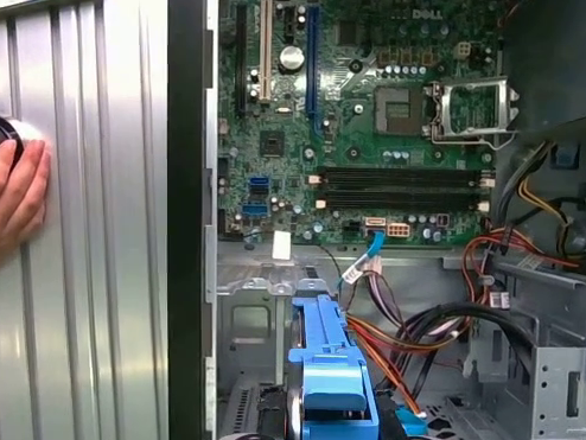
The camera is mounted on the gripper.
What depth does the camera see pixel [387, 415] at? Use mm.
About 132 mm.
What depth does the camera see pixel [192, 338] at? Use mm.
About 261 mm.
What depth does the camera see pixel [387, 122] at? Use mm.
About 416 mm.
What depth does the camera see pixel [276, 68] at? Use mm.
About 414 mm.
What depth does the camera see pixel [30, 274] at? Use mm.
About 435 mm.
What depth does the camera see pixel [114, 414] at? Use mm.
About 437 mm.
